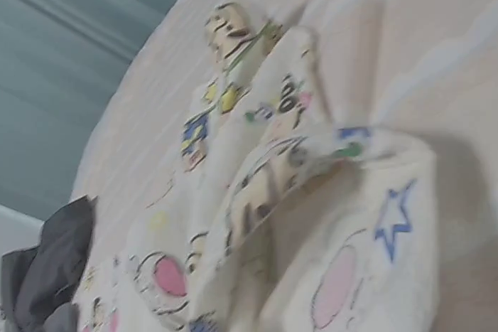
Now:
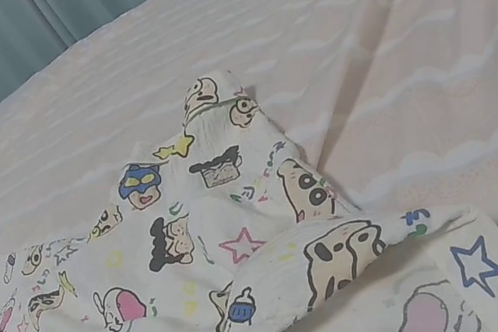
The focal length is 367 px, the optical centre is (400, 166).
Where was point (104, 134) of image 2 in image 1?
[176, 110]
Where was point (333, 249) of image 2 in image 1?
moved
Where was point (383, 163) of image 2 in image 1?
out of view
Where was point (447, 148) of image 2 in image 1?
out of view
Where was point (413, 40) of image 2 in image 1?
out of view
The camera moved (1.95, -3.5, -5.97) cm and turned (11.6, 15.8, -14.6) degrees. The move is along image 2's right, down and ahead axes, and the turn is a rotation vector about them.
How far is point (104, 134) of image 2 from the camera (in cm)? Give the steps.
Same point in image 1: (176, 110)
Lens distortion: too large to triangulate
Depth by eye ≈ 39.8 cm
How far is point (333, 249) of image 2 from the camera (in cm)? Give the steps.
Same point in image 1: it moved, so can't triangulate
Depth by eye ≈ 16.1 cm
